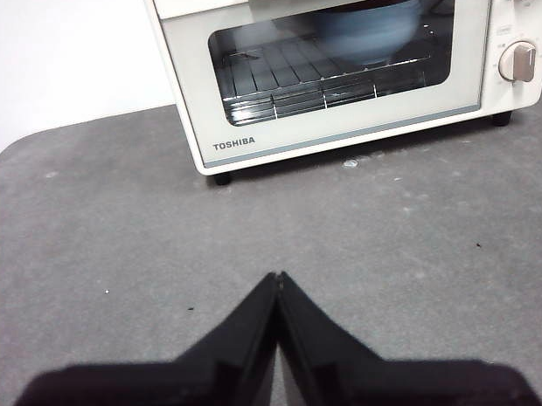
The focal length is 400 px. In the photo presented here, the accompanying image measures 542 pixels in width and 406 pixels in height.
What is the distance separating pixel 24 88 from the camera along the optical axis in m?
0.687

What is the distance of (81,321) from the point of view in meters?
0.298

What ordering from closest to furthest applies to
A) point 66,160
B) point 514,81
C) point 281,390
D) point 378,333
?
point 281,390 → point 378,333 → point 514,81 → point 66,160

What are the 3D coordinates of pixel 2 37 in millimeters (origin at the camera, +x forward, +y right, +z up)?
(643, -431, 267)

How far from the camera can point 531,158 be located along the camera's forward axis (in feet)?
1.242

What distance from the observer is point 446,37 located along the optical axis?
0.367 metres

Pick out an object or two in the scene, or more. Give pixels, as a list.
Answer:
- wire rack [314, 78]

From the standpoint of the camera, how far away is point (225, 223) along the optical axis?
0.375 meters

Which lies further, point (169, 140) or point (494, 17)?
point (169, 140)

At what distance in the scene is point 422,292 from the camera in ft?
0.873

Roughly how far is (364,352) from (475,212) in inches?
11.29

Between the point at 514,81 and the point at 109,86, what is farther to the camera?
the point at 109,86

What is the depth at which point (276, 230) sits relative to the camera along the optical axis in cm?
35.1

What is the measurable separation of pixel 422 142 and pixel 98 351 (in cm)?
37.4

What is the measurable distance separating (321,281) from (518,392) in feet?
0.791

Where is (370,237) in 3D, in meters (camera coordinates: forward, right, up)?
(0.323, 0.081, -0.028)

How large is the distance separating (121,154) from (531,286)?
0.501 meters

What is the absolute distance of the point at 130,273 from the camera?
0.335 m
